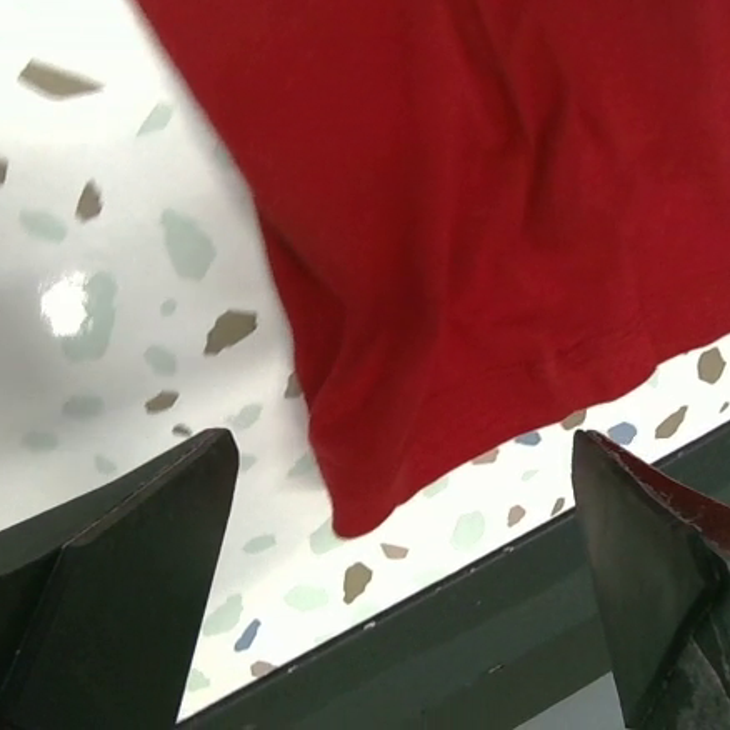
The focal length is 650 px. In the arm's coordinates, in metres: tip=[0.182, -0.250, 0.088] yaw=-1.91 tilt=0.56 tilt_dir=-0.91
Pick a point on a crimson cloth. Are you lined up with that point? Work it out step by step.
Crimson cloth: at (532, 154)
Spot straight below the gripper: (345, 345)
Offset right in the picture: about 0.063 m
Offset up in the picture: about 0.056 m
Picture right, in the arm's axes = (cos(yaw), sin(yaw)) = (cos(-1.91), sin(-1.91)) = (-0.333, -0.943)
Picture up, in the arm's axes = (-sin(yaw), cos(yaw)) = (0.943, -0.333)
Move = offset right * picture right + offset up * picture up = 0.063 * (-0.333, -0.943) + 0.056 * (0.943, -0.333) = (0.032, -0.078) m
Target = tip + move = (0.182, -0.250) + (0.032, -0.078) = (0.214, -0.328) m
Distance to move = sqrt(0.032^2 + (-0.078)^2) = 0.084 m
Lined up (within 0.02 m)? 0.084 >= 0.02, so no
